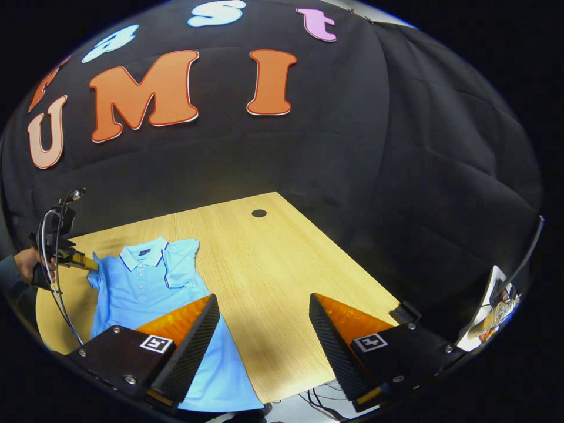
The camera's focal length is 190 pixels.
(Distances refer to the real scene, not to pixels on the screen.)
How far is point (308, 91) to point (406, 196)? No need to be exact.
Point (406, 196) lies at a distance from point (308, 91) of about 545 mm.

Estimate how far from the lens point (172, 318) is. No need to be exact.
The estimated depth of point (172, 318) from the camera is 87 mm.

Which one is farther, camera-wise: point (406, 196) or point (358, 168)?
Comparing point (358, 168) and point (406, 196), the more distant object is point (358, 168).

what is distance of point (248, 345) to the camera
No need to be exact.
The estimated depth of point (248, 345) from the camera is 255 mm.

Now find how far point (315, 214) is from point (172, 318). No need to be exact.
Point (315, 214) lies at a distance from point (172, 318) of about 830 mm.

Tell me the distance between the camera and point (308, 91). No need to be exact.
The estimated depth of point (308, 91) from the camera is 536 mm.

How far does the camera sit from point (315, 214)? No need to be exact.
From where the picture was taken, point (315, 214) is about 882 mm away.

